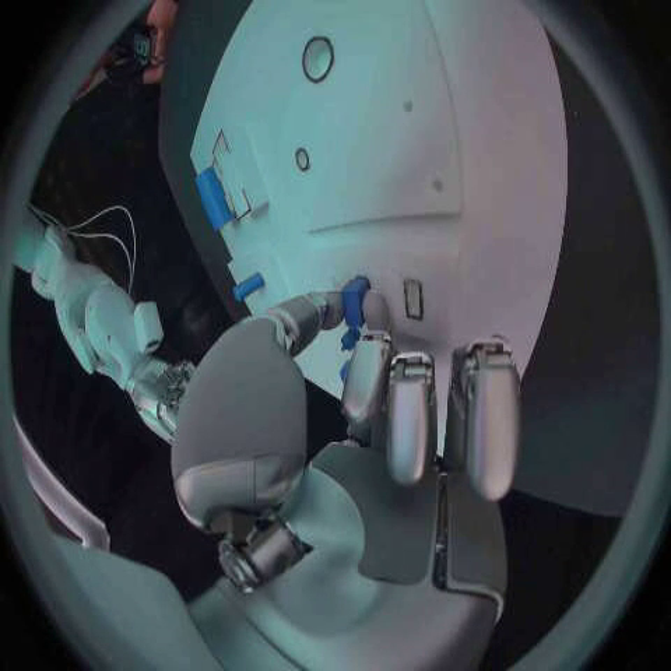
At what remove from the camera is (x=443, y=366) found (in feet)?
0.436

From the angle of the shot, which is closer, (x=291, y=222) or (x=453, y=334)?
(x=453, y=334)

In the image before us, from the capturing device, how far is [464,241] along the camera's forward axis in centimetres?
8.1

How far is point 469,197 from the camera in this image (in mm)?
69

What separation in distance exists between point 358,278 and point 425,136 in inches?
3.32

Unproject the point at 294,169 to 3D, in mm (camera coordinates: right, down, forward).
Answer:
(-33, -98, 118)

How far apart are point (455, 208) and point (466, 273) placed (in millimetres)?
30

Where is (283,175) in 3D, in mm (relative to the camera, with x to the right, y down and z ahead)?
(-45, -103, 128)

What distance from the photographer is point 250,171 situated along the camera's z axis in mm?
138

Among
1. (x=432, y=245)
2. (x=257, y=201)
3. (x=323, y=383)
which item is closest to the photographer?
(x=432, y=245)

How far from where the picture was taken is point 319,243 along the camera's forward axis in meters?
0.148

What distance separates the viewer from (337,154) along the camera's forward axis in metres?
0.093

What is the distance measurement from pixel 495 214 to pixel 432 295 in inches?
2.13

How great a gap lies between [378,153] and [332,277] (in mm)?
91

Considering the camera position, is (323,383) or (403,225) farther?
(323,383)

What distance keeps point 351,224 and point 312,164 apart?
0.043m

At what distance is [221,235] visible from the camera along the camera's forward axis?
0.279 meters

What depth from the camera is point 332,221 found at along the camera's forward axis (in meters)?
0.122

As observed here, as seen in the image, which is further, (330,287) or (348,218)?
(330,287)

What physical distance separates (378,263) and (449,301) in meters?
0.051

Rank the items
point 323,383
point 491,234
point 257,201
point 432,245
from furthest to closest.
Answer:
point 323,383, point 257,201, point 432,245, point 491,234

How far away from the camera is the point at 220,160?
0.459 feet

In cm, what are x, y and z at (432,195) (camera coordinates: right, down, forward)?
(4.6, -5.5, 7.6)
